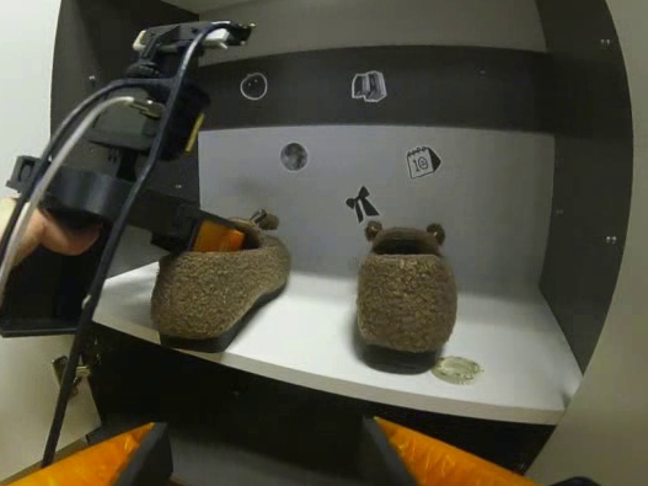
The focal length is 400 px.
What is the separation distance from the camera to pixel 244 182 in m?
0.55

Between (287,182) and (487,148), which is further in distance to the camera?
(287,182)

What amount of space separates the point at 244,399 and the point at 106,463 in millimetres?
420

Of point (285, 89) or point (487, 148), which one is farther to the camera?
point (285, 89)

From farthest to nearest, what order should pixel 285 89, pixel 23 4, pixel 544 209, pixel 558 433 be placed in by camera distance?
pixel 285 89
pixel 544 209
pixel 23 4
pixel 558 433

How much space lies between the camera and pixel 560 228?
36.7 centimetres

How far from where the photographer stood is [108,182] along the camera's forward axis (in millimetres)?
186

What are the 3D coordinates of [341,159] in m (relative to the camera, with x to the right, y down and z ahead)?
(0.025, -0.123, 0.501)

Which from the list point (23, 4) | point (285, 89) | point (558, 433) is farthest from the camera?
point (285, 89)

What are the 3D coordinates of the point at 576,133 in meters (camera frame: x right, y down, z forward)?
(0.248, -0.119, 0.307)

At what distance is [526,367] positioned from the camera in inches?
10.07

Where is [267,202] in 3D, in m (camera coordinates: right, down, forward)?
(-0.079, -0.065, 0.547)

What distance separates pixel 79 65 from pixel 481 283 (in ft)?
1.83

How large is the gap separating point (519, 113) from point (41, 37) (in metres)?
0.55

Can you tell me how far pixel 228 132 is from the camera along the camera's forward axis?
0.54 meters

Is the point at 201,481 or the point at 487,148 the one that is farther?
the point at 487,148

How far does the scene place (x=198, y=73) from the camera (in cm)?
53.7

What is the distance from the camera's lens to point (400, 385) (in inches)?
9.46

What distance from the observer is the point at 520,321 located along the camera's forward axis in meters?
0.34

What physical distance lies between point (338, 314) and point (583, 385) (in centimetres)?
23.1

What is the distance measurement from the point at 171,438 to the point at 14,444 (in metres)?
0.19

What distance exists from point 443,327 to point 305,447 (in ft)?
0.89

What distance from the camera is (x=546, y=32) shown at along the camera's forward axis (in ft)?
1.13
